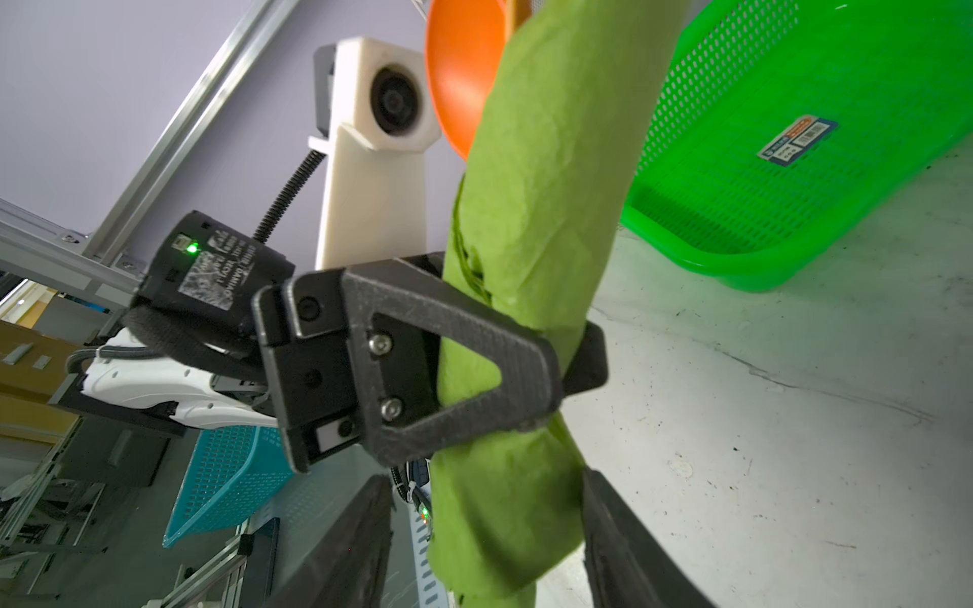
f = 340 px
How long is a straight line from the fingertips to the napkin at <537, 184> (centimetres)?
8 cm.

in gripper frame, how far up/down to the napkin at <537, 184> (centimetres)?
Up: 7 cm.

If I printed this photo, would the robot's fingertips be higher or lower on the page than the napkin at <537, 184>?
Lower.

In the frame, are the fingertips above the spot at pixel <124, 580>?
Yes.

